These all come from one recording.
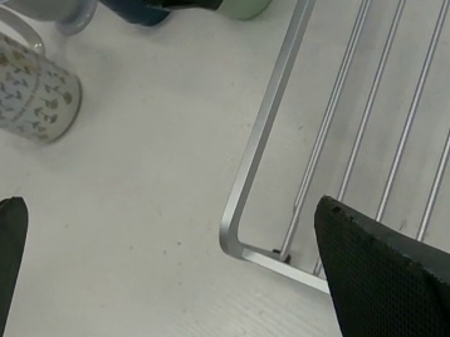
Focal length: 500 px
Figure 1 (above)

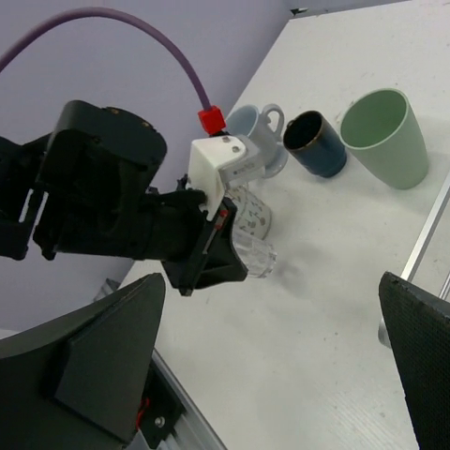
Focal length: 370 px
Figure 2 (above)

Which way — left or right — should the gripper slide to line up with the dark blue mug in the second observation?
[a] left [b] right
b
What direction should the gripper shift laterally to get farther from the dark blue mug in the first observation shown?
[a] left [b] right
b
